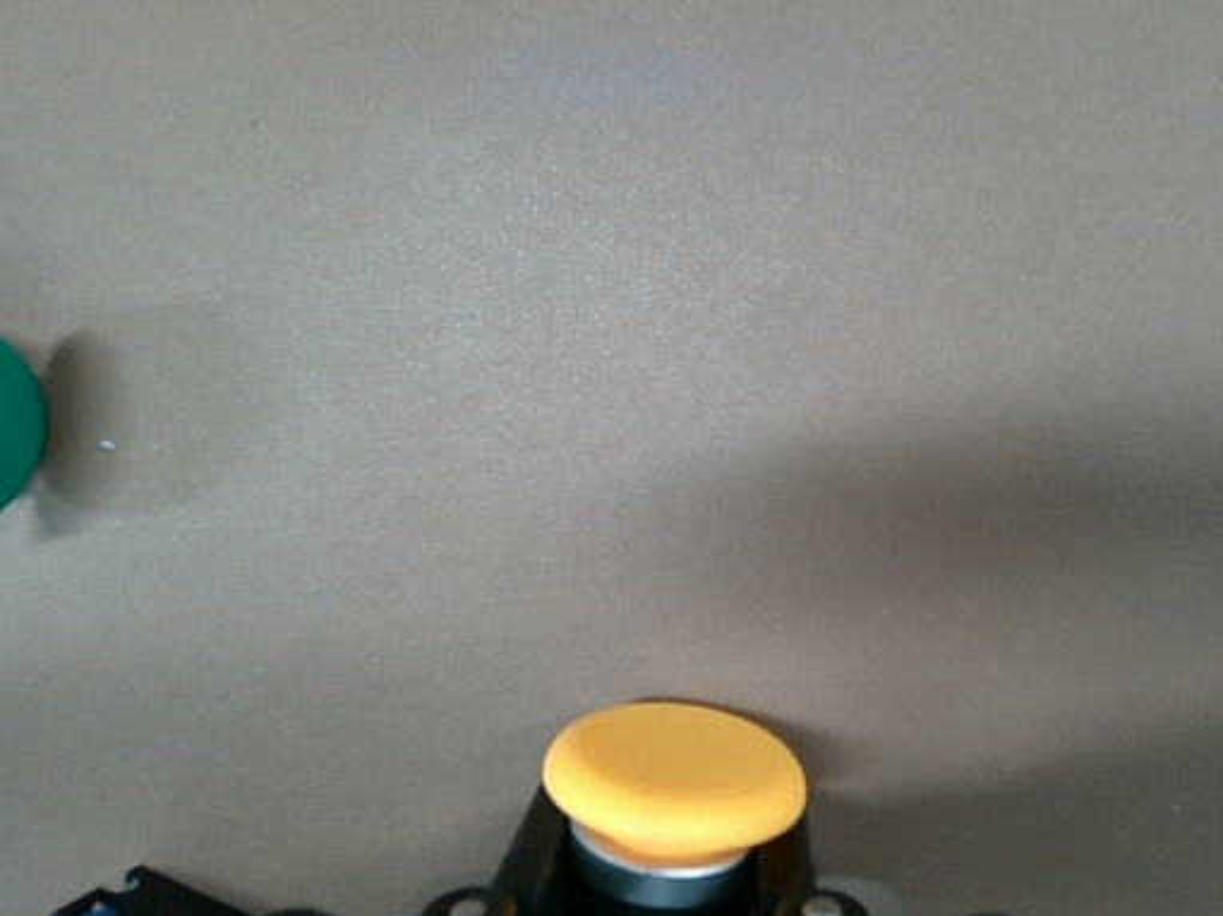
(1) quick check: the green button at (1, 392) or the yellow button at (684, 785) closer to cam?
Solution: The yellow button, by the look of it.
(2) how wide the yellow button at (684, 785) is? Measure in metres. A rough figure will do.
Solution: 0.04 m wide.
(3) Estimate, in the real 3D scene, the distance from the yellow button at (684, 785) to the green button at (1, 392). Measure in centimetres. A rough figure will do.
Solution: approx 13 cm
